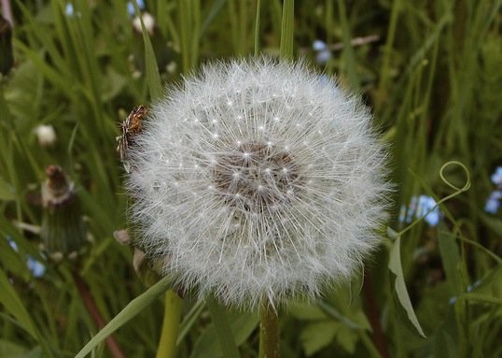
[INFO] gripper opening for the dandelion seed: 2.0in
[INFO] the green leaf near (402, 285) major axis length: 0.8in
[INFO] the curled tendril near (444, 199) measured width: 0.3in
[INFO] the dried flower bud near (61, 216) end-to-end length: 0.9in
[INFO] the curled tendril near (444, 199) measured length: 0.8in
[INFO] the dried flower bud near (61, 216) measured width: 0.4in
